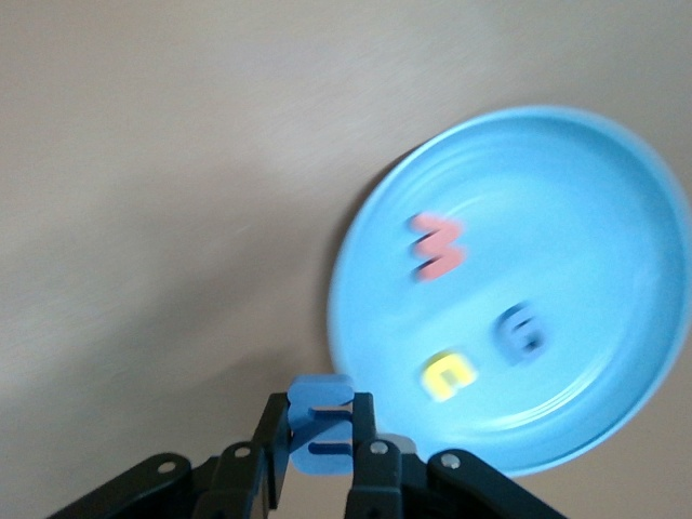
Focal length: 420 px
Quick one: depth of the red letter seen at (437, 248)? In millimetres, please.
I'd estimate 220 millimetres.
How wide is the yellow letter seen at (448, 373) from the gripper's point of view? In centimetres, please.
Maybe 2.8 centimetres.
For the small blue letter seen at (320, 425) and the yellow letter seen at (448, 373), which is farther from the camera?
the yellow letter
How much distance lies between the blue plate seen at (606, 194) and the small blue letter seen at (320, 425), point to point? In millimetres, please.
That's roughly 192 millimetres.
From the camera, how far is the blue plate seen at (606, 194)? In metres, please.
Looks like 0.225 metres.
